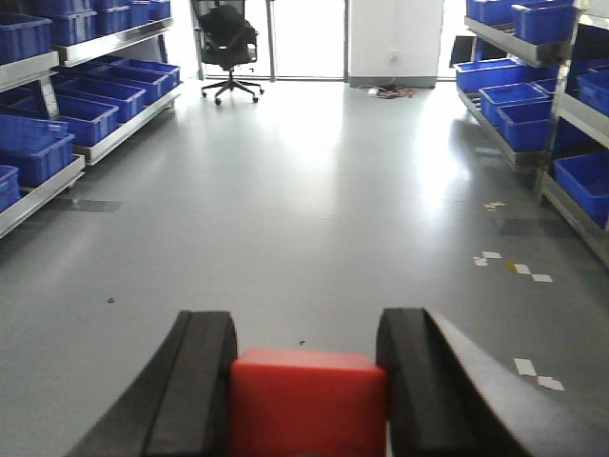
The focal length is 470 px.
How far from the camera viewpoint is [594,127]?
186.9cm

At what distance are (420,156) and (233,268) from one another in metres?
1.675

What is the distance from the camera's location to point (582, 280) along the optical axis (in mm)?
1829

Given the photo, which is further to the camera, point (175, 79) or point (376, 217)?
point (175, 79)

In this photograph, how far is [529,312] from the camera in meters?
1.665

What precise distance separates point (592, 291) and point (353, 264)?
0.895m

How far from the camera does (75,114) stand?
2884mm

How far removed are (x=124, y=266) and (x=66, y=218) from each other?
620 millimetres

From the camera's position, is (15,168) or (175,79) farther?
(175,79)

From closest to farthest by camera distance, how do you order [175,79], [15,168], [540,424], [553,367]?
[540,424] < [553,367] < [15,168] < [175,79]

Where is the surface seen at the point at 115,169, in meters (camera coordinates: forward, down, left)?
(2.944, -0.269, 1.175)

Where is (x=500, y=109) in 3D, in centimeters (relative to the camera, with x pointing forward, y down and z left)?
(271.1, -59.8, -112.7)

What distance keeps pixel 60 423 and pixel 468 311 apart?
4.356 ft

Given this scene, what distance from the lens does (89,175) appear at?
2871mm

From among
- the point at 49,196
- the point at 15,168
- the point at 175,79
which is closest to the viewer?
the point at 15,168

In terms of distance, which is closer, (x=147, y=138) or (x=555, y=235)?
(x=555, y=235)

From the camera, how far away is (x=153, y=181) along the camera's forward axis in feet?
9.123

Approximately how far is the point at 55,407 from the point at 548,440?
155.1 centimetres

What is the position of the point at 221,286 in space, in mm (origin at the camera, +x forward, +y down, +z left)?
(1831, 286, 322)

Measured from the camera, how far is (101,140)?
272.2cm

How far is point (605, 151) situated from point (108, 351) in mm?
2207

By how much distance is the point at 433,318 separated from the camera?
11.2cm

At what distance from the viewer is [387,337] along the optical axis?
10.3cm
